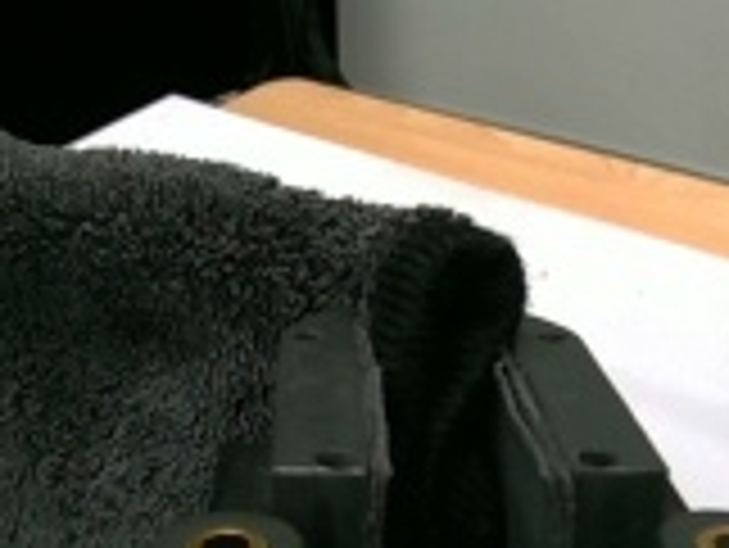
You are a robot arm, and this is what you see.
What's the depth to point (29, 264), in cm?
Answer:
Around 14.1 cm.
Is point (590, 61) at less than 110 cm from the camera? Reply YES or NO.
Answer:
NO.
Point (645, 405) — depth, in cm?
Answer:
Around 36.1 cm.
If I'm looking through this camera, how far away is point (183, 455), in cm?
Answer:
Around 11.4 cm.
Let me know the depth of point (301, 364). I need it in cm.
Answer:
Around 8.8 cm.
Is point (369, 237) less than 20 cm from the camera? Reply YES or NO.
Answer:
YES.
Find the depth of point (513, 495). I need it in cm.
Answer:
Around 8.6 cm.
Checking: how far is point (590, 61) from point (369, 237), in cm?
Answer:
Around 164.1 cm.
